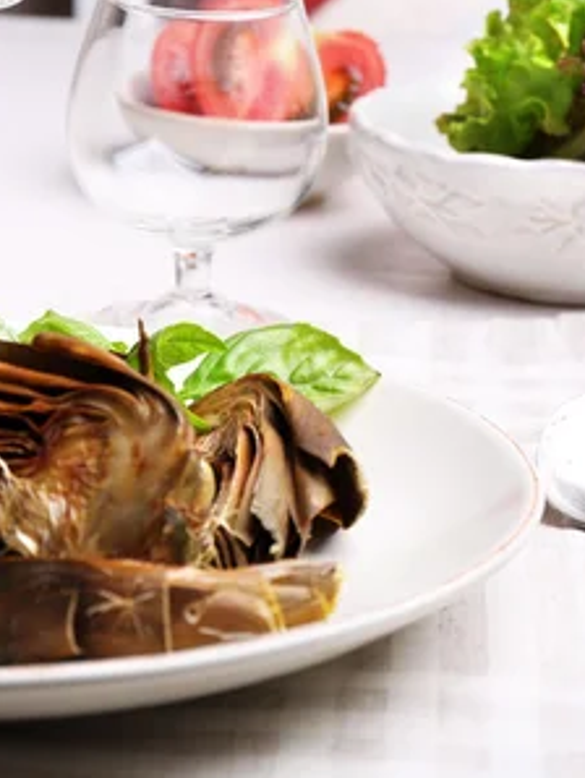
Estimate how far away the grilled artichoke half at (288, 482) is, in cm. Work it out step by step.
Endpoints: (263, 373), (291, 559)
Real span ≈ 4.5 cm
Span in the image = √((291 − 263)² + (559 − 373)²) = 188 px
Focal length ≈ 3380 px
Distance = focal length × real span / span in the image = 3380 × 4.5 / 188 = 80.9 cm
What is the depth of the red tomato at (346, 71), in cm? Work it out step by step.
Endpoints: (342, 29), (342, 123)
Real span ≈ 3.5 cm
Span in the image = 123 − 29 = 94 px
Distance = focal length × real span / span in the image = 3380 × 3.5 / 94 = 125.9 cm
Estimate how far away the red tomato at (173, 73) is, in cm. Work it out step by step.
Endpoints: (177, 20), (174, 112)
Real span ≈ 2.8 cm
Span in the image = √((177 − 174)² + (112 − 20)²) = 92 px
Distance = focal length × real span / span in the image = 3380 × 2.8 / 92 = 102.9 cm
